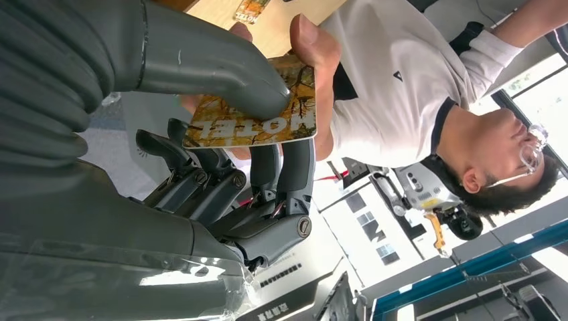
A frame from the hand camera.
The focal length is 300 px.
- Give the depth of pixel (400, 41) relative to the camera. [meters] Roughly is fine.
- 0.59 meters
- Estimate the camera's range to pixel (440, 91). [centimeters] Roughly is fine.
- 62 centimeters
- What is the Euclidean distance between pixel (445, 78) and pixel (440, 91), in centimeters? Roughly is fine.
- 3 centimeters
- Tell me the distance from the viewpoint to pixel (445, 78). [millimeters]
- 615 millimeters
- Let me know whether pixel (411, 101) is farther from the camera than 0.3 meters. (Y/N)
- Y
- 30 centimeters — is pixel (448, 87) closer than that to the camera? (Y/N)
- N
